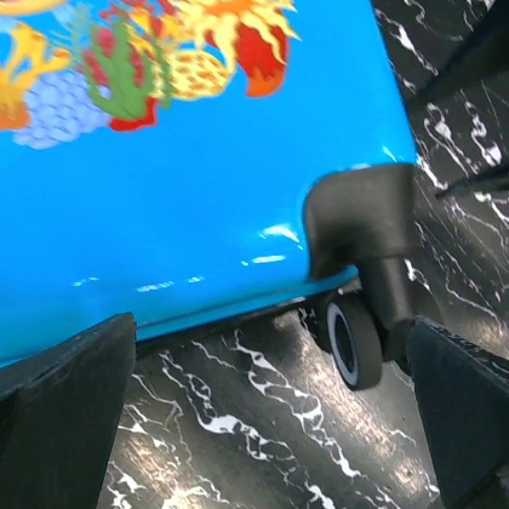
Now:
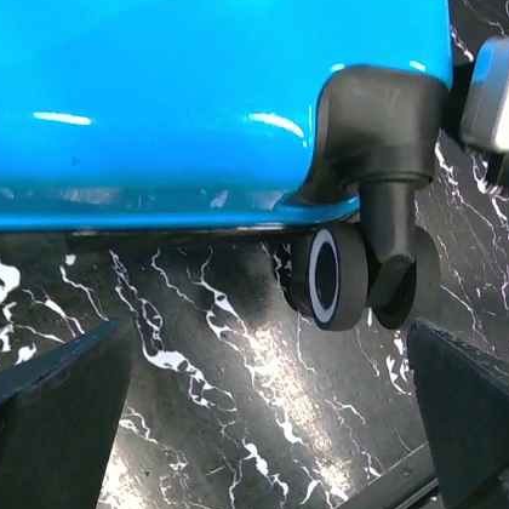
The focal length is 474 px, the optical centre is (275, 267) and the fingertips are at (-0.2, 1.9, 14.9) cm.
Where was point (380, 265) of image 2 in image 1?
[387, 332]
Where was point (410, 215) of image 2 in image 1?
[405, 282]
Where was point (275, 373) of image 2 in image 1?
[322, 415]
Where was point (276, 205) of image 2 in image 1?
[289, 289]
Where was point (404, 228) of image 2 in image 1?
[402, 294]
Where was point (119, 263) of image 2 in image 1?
[162, 348]
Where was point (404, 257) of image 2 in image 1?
[407, 321]
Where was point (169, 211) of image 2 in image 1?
[200, 312]
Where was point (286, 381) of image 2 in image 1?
[333, 420]
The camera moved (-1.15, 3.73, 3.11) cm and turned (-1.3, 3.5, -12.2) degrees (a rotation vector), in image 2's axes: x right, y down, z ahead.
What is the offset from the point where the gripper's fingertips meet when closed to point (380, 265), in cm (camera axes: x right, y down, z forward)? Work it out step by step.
Match in image 1: (387, 332)
Lens distortion: small
Without the rotation = (387, 332) rotated by (1.3, -3.5, 12.2) degrees = (342, 339)
Shift in y = 339 - 265 = 74 px
Pixels from centre = 339 - 267 = 72 px
Depth = (focal length * move down - pixels from centre * move ahead) / shift = (474 * 3.73 - 72 * 3.11) / 74 = (1768.02 - 223.92) / 74 = 1544.1 / 74 = 20.9 cm
Right of the camera = (x - centre x) * depth / focal length = (380 - 275) * 20.9 / 474 = 4.6 cm
Down from the camera = (y - centre y) * depth / focal length = (265 - 267) * 20.9 / 474 = -0.1 cm
From the fingertips = (right, down, depth) - fingertips = (4.6, -0.1, 20.9) - (-0.2, 1.9, 14.9) = (4.8, -2.0, 6.0) cm
Would the fingertips close on that exact spot? no
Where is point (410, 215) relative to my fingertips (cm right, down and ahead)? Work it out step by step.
Match in image 1: (405, 282)
Lens distortion: small
Without the rotation = (405, 282) rotated by (1.3, -3.5, 12.2) degrees = (370, 295)
Shift in y = 295 - 215 = 80 px
Pixels from centre = 295 - 267 = 28 px
Depth = (focal length * move down - pixels from centre * move ahead) / shift = (474 * 3.73 - 28 * 3.11) / 80 = (1768.02 - 87.08) / 80 = 1680.94 / 80 = 21.0 cm
Right of the camera = (x - centre x) * depth / focal length = (410 - 275) * 21.0 / 474 = 6.0 cm
Down from the camera = (y - centre y) * depth / focal length = (215 - 267) * 21.0 / 474 = -2.3 cm
From the fingertips = (right, down, depth) - fingertips = (6.0, -2.3, 21.0) - (-0.2, 1.9, 14.9) = (6.2, -4.2, 6.1) cm
Would the fingertips close on that exact spot? no
